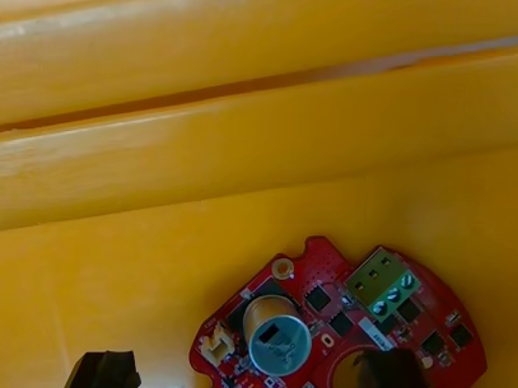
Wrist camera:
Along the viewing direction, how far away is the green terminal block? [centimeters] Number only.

13.6

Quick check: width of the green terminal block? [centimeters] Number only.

1.6

